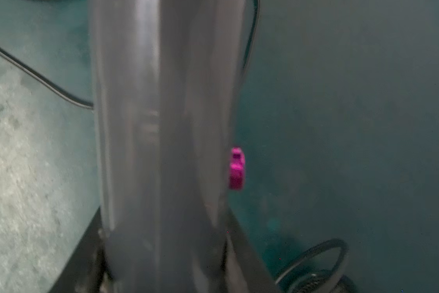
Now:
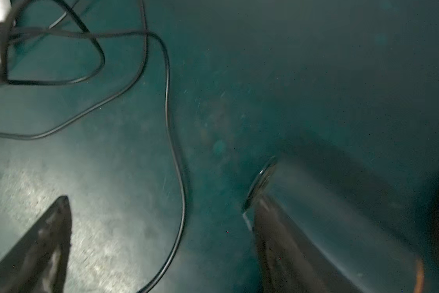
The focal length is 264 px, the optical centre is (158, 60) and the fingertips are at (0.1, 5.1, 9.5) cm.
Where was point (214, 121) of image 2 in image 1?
[279, 194]
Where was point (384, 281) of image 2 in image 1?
out of view
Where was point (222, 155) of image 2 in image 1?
[273, 234]
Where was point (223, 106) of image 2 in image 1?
[294, 184]
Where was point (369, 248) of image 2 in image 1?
out of view
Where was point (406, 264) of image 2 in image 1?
out of view
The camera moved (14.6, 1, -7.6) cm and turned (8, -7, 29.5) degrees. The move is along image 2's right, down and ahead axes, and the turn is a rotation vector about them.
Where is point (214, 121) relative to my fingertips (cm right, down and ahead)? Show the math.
Same point in image 1: (279, 194)
Lens distortion: small
With the camera's turn undone = (279, 194) rotated by (-8, 7, -29.5) degrees = (400, 155)
Parallax in x = 400 - 214 = 186 px
Pixels from centre = 400 - 158 = 242 px
Depth = (focal length * move right - pixels from centre * move ahead) / parallax = (264 * 14.6 - 242 * (-7.6)) / 186 = (3854.4 - (-1839.2)) / 186 = 5693.6 / 186 = 30.6 cm
Right of the camera: about 6.5 cm
Down from the camera: about 6.5 cm
From the fingertips = (right, down, depth) - fingertips = (6.5, 6.5, 30.6) - (0.1, 5.1, 9.5) = (6.4, 1.4, 21.1) cm
Between the fingers? no
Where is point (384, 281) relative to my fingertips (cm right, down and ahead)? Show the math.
Same point in image 1: out of view, so can't triangulate
Depth: about 19.5 cm
Right of the camera: about 16.6 cm
Down from the camera: about 15.3 cm
From the fingertips = (right, down, depth) - fingertips = (16.6, 15.3, 19.5) - (0.1, 5.1, 9.5) = (16.5, 10.2, 10.0) cm
Between the fingers? no
